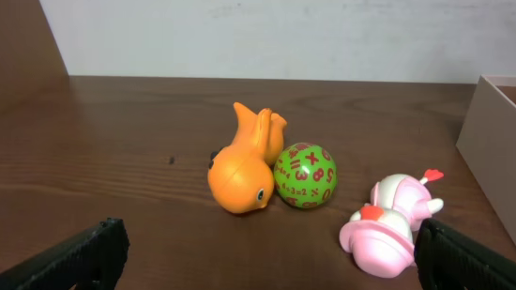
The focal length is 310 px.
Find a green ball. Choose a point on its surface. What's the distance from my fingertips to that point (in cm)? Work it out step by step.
Where the fingertips would meet: pixel (263, 234), depth ≈ 9.5 cm
Green ball: pixel (304, 167), depth ≈ 29.6 cm
Forward = object depth - fingertip depth = 29.6 - 9.5 = 20.1 cm
Right of the fingertips ≈ 3.8 cm
Down from the fingertips ≈ 0.5 cm
Distance = sqrt(forward^2 + right^2 + down^2) = sqrt(20.1^2 + 3.8^2 + 0.5^2) = 20.5 cm
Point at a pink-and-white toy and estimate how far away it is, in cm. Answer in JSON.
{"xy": [374, 236], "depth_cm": 24.4}
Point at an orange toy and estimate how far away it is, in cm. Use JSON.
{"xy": [239, 175], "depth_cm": 29.5}
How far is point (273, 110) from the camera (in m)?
0.523
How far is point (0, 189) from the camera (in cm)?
37.2
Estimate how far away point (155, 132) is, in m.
0.474
